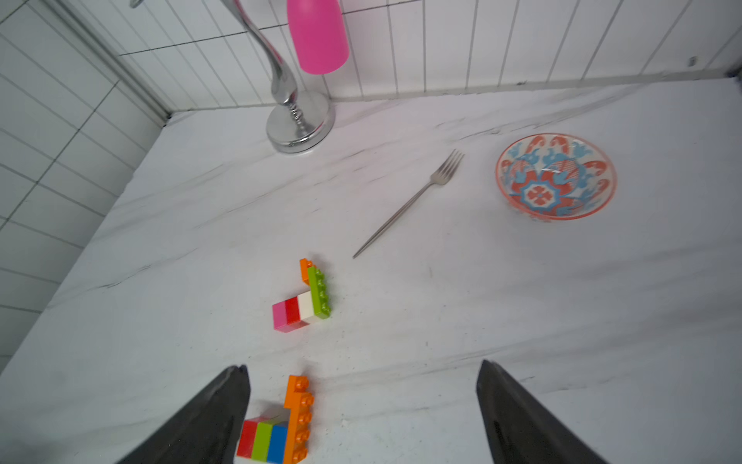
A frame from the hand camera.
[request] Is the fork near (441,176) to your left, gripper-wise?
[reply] no
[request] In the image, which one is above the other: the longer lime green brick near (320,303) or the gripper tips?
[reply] the longer lime green brick near (320,303)
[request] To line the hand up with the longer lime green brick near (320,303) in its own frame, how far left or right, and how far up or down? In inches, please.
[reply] left 2.2 in, then down 5.6 in
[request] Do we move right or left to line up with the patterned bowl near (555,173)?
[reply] right
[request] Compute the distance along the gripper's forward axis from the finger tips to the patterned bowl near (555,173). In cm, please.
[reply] 28.4 cm
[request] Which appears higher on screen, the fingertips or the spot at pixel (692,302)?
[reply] the spot at pixel (692,302)
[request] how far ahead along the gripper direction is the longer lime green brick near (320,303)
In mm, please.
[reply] 203 mm
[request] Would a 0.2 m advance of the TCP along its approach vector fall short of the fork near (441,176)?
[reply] yes
